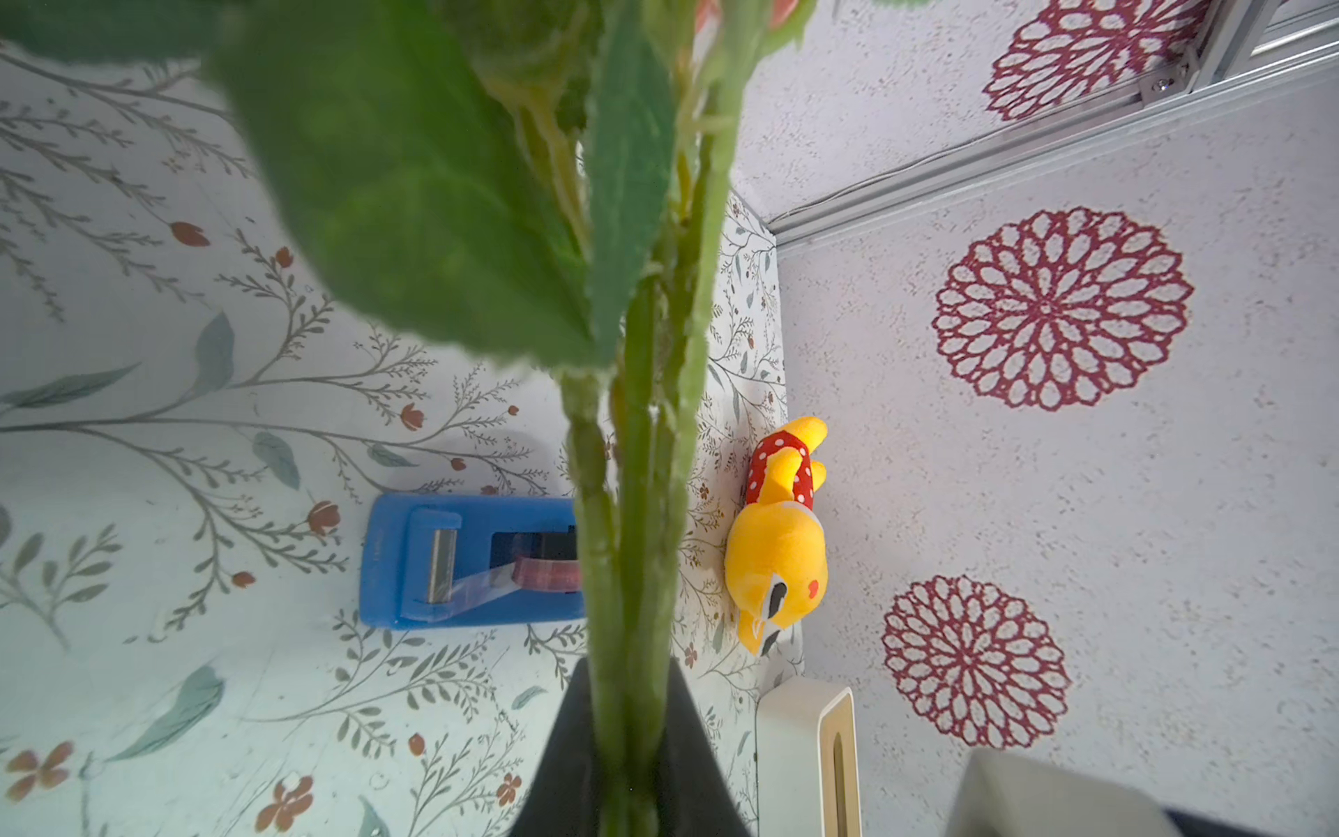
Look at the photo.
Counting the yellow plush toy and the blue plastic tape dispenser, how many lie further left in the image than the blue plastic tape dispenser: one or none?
none
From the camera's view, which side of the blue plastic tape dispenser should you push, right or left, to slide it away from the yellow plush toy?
right
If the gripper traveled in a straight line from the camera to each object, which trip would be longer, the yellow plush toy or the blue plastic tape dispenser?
the yellow plush toy
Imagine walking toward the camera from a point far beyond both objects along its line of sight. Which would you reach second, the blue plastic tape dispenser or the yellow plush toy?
the blue plastic tape dispenser
